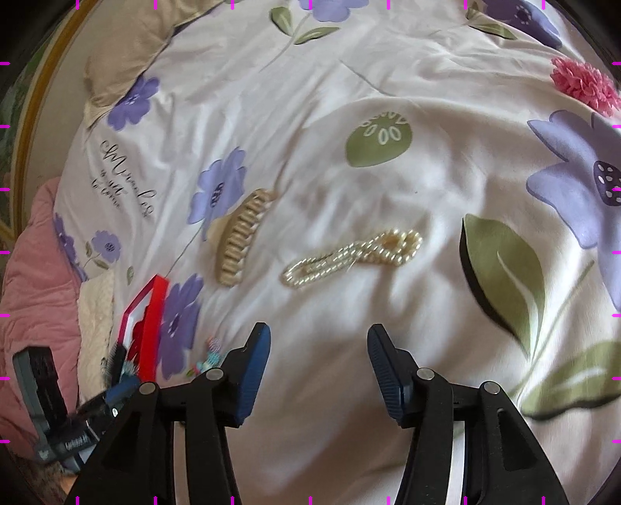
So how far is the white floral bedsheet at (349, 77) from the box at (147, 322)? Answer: ~49.7 cm
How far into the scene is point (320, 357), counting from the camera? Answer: ~14.4 cm
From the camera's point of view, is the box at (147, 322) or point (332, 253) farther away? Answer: the box at (147, 322)
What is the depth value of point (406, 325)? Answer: ~11.8 cm
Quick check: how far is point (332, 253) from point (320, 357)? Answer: ~7.7 cm
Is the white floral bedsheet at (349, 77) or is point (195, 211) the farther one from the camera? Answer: point (195, 211)
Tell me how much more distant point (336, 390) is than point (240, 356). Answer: ~2.6 cm
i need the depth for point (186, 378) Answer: ~24.8 cm
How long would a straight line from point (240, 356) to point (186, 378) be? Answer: ~22.6 cm
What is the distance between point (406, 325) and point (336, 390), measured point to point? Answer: ~5.3 cm
